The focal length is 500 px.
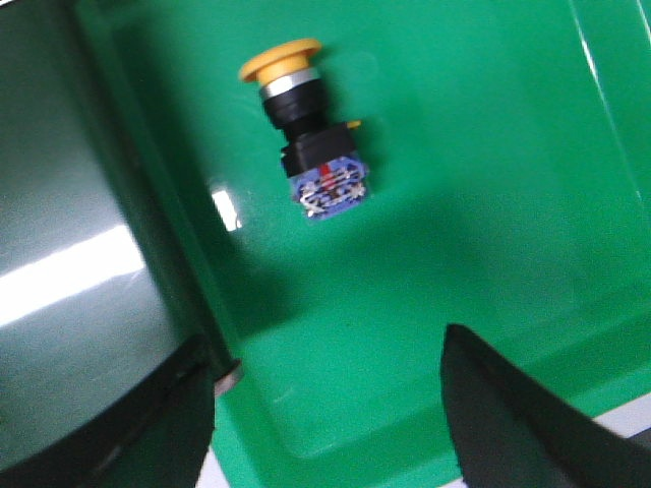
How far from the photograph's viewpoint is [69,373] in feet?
0.609

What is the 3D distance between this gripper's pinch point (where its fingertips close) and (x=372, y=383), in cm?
15.2

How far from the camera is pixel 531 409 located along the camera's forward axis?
7.8 centimetres

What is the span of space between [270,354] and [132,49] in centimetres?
16.3

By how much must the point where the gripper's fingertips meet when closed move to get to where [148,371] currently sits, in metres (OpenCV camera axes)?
(-0.068, 0.020, 0.071)

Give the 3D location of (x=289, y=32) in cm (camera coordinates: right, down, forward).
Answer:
(-1.6, -9.9, 24.8)

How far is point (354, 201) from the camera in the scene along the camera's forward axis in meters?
0.224

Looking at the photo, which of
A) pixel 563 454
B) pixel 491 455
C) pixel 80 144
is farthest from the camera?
pixel 80 144

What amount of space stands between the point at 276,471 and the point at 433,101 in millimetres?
199

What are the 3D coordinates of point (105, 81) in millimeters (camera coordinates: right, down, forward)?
(-81, -56, 189)

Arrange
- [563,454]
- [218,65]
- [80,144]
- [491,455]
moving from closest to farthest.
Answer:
[563,454] < [491,455] < [80,144] < [218,65]

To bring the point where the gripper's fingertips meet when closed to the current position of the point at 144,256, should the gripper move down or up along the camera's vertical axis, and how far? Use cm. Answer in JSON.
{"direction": "up", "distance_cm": 2.3}

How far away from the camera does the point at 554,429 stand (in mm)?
72

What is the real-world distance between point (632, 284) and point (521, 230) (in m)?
0.067

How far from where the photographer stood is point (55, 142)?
0.593 ft

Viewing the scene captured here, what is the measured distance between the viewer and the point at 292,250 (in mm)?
254

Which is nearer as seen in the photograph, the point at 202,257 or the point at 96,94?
the point at 96,94

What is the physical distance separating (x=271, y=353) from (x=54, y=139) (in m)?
0.140

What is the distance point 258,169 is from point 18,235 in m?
0.109

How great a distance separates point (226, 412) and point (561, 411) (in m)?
0.178

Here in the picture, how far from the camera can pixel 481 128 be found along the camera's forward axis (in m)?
0.255

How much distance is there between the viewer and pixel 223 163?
249 millimetres

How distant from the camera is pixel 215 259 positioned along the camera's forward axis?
25.1 centimetres

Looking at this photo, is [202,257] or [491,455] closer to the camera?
[491,455]

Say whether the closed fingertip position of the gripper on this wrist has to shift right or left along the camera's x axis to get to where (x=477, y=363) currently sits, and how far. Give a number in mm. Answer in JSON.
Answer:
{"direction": "right", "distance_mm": 26}

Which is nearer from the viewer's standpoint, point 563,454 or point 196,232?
point 563,454

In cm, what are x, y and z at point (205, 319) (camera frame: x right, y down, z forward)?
(-4.5, 3.4, 19.4)
